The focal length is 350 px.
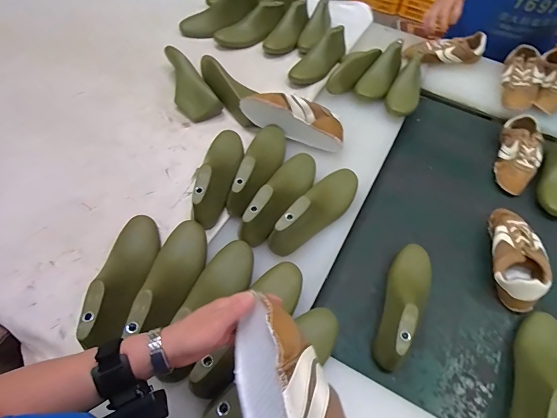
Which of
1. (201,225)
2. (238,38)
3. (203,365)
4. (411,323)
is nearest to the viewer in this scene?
(203,365)

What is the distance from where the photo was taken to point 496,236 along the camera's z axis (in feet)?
2.456

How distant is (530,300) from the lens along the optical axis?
2.193ft

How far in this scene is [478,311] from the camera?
70.3cm

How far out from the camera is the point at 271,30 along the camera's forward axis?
3.582ft

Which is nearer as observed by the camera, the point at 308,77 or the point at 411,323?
the point at 411,323

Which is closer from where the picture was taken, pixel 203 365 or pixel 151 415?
pixel 151 415

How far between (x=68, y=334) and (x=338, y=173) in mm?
585

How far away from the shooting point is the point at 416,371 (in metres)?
0.636

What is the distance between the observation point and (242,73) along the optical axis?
1.049m

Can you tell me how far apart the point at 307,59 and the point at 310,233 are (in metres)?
0.570

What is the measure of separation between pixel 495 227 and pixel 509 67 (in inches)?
22.24

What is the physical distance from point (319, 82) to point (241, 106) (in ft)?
0.973

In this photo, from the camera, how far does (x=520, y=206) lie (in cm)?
85.6

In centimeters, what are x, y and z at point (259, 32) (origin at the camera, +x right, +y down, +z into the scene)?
(-5.9, -54.4, 108.8)

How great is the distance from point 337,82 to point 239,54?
32.6cm

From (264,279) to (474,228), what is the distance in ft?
1.700

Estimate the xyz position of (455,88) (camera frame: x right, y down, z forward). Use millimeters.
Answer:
(521, -355, 1038)

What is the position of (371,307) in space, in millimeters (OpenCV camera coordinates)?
(180, 190, 680)

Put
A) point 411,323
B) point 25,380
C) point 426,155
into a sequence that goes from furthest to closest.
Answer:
point 426,155 > point 411,323 > point 25,380

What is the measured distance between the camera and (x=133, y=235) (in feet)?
2.162

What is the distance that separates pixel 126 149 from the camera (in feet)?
2.661

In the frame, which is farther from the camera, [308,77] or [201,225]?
[308,77]
